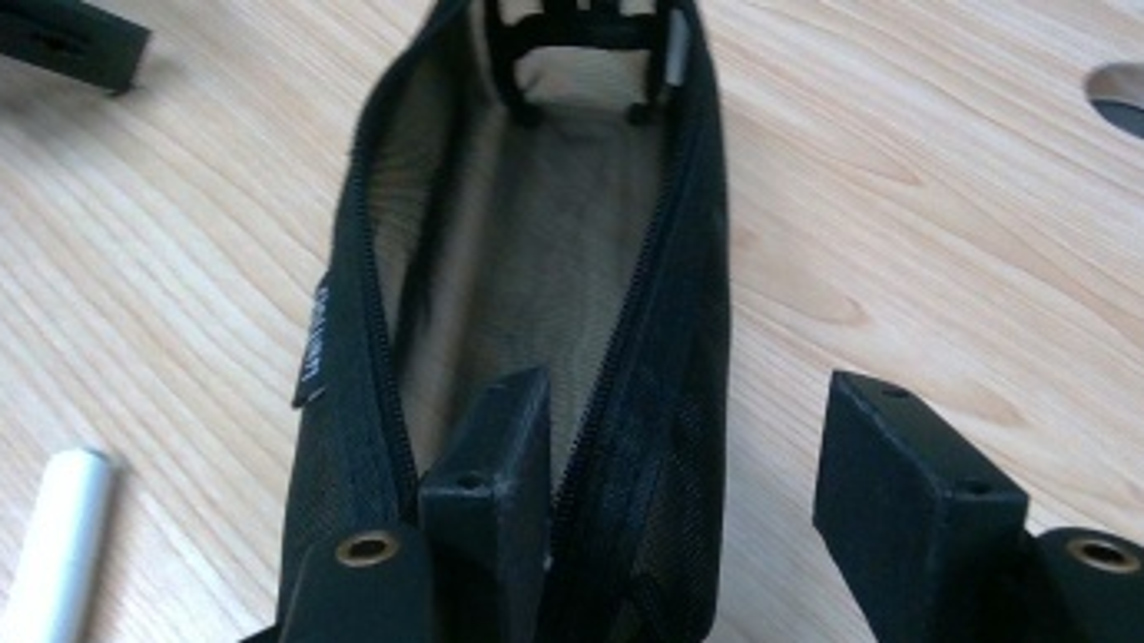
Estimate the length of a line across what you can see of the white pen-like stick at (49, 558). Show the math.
Actual size ≈ 1.6 cm
Edge pixels: (25, 553), (93, 569)
Size in the image = √((93 − 25)² + (569 − 553)²) = 70 px
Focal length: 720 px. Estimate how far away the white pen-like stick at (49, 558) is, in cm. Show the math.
Distance = focal length × actual size ÷ size in the image = 720 × 1.6 ÷ 70 = 16.5 cm
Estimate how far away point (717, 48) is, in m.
0.28
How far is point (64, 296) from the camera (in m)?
0.20
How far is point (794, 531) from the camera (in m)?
0.17
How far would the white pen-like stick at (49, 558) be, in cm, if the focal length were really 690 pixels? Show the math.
Distance = focal length × actual size ÷ size in the image = 690 × 1.6 ÷ 70 = 15.8 cm
